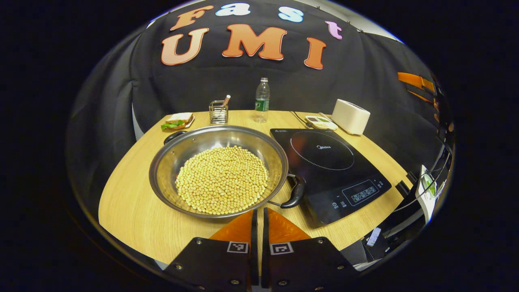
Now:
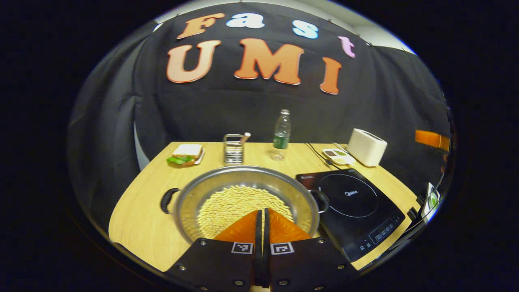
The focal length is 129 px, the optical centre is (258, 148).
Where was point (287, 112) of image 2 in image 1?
[266, 80]
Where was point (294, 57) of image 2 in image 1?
[277, 37]
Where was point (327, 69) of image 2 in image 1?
[311, 47]
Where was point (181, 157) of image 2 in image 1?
[174, 122]
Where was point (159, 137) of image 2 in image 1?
[155, 114]
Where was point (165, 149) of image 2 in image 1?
[160, 121]
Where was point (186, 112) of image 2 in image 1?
[179, 89]
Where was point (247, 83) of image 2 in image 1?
[233, 60]
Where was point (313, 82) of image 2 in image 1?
[296, 58]
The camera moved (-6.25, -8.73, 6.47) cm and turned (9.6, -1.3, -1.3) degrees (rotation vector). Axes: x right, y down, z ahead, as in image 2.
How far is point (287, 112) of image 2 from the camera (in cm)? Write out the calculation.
Same point in image 1: (266, 80)
Lens distortion: too large to triangulate
Estimated depth ~ 47.2 cm
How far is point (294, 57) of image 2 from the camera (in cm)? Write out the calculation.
Same point in image 1: (277, 37)
Lens distortion: too large to triangulate
Estimated depth ~ 55.9 cm
